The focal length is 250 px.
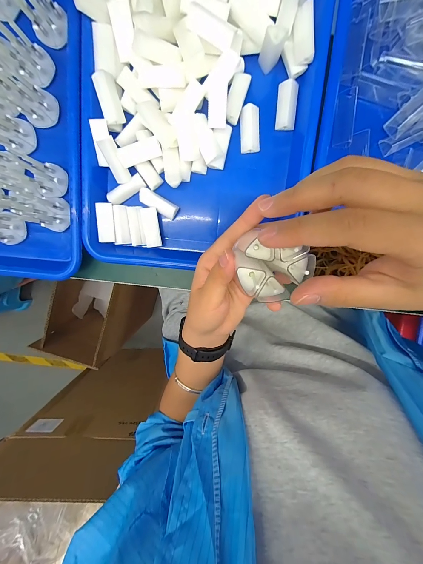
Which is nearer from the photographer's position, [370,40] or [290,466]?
[290,466]

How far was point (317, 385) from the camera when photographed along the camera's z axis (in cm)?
25.5

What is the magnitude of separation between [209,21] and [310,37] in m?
0.100

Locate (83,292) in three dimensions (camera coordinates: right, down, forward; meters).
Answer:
(-0.426, 0.035, 0.826)

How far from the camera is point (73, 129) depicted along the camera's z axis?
27.0cm

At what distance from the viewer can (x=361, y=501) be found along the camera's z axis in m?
0.164

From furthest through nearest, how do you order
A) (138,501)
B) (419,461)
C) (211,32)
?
(211,32)
(138,501)
(419,461)

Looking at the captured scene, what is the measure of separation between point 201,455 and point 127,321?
1.838 ft

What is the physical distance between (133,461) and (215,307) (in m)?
0.229

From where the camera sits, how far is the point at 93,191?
0.287 meters

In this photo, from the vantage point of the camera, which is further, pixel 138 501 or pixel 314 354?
pixel 314 354

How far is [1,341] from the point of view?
3.394 feet

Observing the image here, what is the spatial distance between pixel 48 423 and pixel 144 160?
0.713 m

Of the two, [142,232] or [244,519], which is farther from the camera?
[142,232]

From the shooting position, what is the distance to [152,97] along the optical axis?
0.884 feet

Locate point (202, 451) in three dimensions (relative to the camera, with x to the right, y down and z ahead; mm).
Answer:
(-7, 146, 214)

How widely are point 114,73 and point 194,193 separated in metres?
0.144

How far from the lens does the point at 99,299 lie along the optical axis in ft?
2.993

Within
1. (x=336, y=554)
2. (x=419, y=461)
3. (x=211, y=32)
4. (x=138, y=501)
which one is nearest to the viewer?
(x=336, y=554)

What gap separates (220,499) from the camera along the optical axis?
0.596 feet

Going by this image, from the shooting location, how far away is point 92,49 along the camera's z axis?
0.255 m

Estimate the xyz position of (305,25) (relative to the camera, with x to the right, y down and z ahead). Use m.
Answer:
(0.092, -0.251, 0.243)

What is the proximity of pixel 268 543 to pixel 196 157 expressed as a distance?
1.120ft
